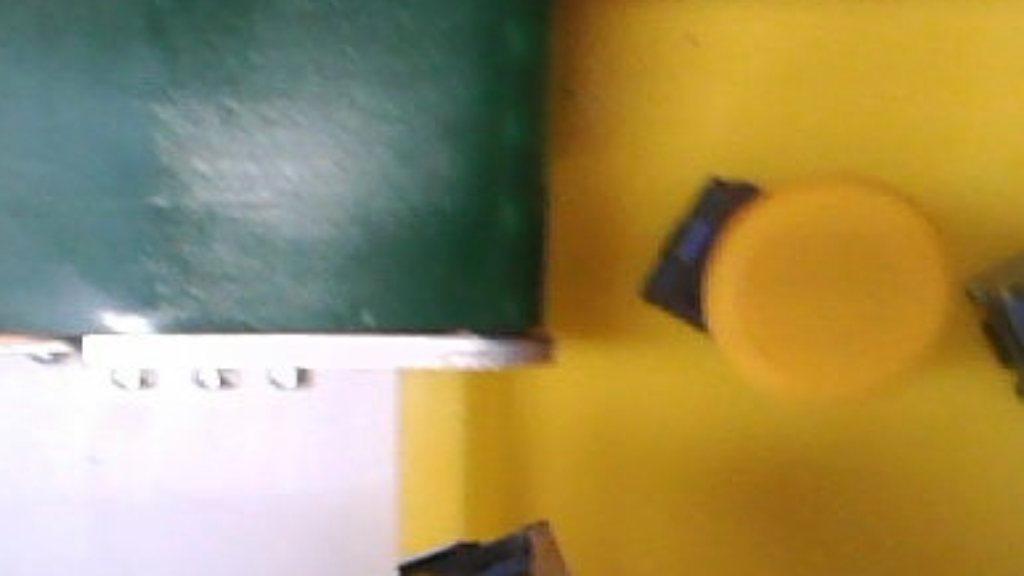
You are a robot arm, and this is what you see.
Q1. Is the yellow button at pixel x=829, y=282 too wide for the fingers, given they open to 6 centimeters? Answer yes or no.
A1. no

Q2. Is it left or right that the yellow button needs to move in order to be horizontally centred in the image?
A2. left

